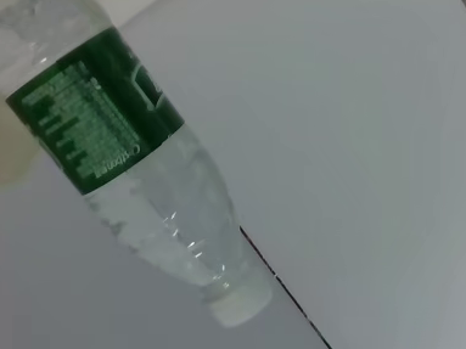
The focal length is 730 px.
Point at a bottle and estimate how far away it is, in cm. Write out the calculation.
Pixel: (51, 54)
Edges: (14, 4), (250, 318)
Size in the image = √((250 − 14)² + (318 − 4)²) = 393 px
True size ≈ 17.6 cm
Distance = focal length × true size / size in the image = 730 × 17.6 / 393 = 32.7 cm
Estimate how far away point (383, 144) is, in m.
0.900
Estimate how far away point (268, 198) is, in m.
0.965
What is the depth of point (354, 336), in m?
1.033
